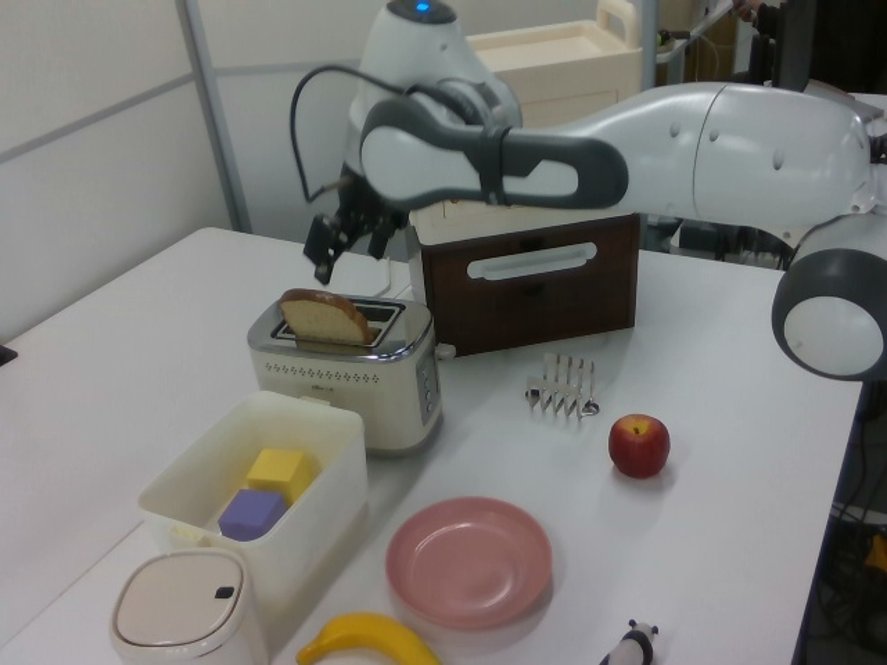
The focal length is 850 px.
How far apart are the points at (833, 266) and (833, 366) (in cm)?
7.3
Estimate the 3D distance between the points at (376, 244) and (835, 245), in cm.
58.8
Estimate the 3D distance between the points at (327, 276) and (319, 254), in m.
0.053
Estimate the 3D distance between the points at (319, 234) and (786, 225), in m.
0.504
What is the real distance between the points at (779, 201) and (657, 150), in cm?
10.0
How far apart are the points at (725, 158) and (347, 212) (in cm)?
45.1
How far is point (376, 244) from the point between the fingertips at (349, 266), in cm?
4.6
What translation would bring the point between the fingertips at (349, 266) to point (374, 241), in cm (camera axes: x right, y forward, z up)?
3.0, 1.4, 3.3
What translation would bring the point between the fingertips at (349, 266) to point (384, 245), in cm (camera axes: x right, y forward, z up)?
4.3, 0.6, 2.7
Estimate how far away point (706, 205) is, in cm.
66.7
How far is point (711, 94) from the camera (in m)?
0.660
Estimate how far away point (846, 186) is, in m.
0.618
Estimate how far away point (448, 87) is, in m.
0.793
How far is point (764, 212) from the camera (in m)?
0.645
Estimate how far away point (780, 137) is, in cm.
61.8
